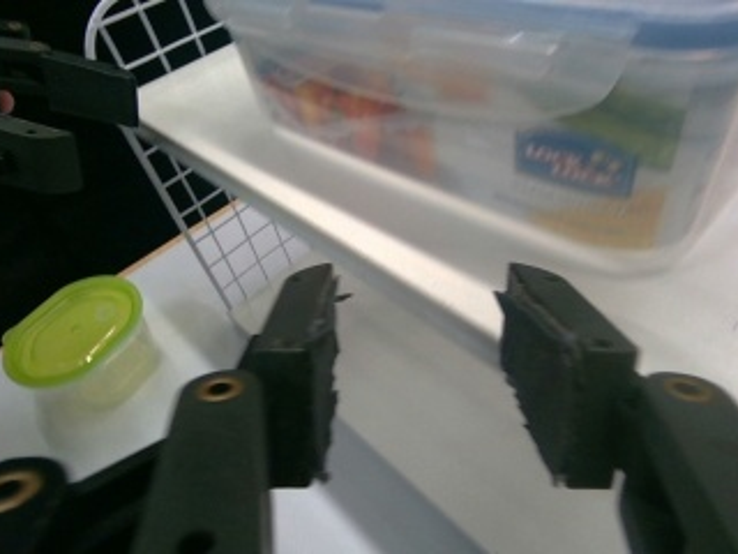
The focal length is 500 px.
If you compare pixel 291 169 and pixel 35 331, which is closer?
pixel 291 169

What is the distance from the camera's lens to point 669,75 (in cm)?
8.1

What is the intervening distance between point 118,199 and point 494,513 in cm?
119.8

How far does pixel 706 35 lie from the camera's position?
0.294 ft

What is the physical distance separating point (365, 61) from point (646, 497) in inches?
4.82

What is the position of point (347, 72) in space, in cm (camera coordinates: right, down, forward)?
(-0.7, -6.4, 15.7)

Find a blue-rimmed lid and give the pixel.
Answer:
(536, 102)

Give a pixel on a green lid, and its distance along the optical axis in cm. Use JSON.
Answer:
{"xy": [79, 340], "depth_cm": 37.4}

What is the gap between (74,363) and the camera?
0.360 m

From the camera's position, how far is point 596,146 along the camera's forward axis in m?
0.094

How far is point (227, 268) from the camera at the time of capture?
49.1 centimetres

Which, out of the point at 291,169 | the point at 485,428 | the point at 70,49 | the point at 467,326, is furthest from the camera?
the point at 70,49

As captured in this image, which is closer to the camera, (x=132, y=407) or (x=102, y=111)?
(x=102, y=111)

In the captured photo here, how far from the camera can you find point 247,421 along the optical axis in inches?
2.41

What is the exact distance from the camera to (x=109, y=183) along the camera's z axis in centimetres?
118.1

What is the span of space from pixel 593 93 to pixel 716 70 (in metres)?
0.025

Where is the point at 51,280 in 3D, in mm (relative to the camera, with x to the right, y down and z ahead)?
(-755, 8, 1200)

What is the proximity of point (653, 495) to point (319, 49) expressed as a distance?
0.491 feet

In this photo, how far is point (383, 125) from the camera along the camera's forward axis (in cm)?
16.6
